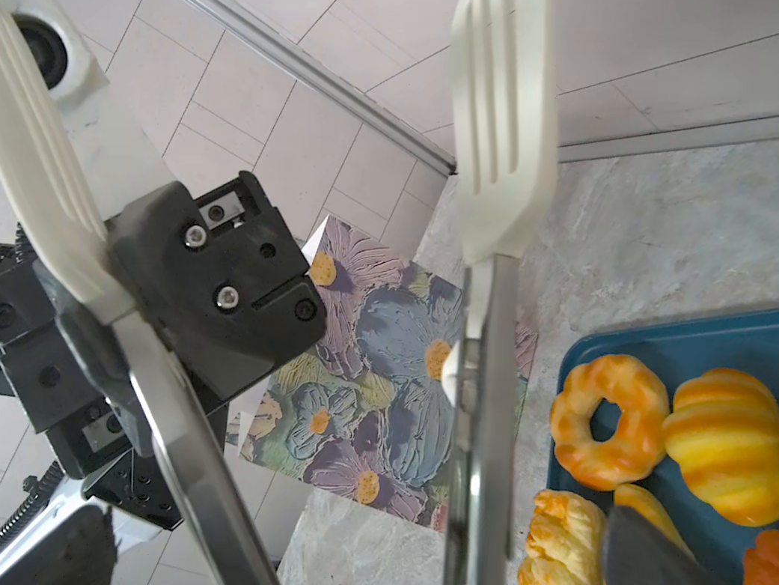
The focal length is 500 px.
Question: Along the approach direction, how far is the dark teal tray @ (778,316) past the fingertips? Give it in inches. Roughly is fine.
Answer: 9 inches

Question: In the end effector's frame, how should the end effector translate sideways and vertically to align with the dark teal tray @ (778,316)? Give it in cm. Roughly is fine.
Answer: right 31 centimetres and down 11 centimetres

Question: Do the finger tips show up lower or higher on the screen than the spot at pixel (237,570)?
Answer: higher

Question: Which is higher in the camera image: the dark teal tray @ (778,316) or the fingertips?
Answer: the dark teal tray @ (778,316)

